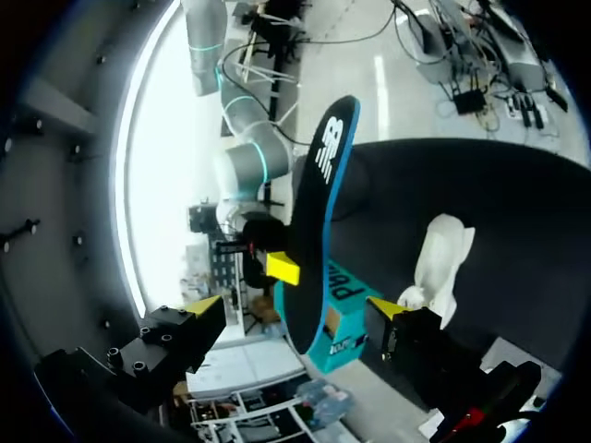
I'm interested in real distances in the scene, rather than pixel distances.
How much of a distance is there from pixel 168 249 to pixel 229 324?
1733 millimetres

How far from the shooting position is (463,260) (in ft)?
0.889

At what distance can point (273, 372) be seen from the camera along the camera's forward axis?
2392 millimetres

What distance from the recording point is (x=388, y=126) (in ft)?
3.854

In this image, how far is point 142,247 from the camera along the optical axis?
2393mm

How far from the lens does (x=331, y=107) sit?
148mm

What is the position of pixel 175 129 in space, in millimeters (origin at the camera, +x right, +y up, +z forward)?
(-1810, 1463, 2245)

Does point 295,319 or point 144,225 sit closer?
point 295,319

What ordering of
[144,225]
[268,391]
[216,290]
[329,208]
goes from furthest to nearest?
1. [216,290]
2. [144,225]
3. [268,391]
4. [329,208]

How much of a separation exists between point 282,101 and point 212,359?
4362 millimetres

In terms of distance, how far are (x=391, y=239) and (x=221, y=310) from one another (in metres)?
0.457

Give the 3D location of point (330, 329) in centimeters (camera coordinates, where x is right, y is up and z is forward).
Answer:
(13.3, -41.1, 69.4)

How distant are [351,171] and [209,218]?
7.604ft

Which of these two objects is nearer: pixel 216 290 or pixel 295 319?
pixel 295 319

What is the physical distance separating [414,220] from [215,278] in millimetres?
2872

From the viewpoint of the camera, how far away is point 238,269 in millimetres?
2739

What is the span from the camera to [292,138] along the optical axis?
248.6cm

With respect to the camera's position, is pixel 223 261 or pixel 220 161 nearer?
pixel 220 161

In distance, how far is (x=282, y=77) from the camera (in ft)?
7.470

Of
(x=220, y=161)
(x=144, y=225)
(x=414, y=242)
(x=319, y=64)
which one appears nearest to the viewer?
(x=220, y=161)

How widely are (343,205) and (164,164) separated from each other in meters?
2.830

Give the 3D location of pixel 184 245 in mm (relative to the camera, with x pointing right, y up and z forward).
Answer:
(-1782, -299, 2719)

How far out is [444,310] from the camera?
10.49 inches
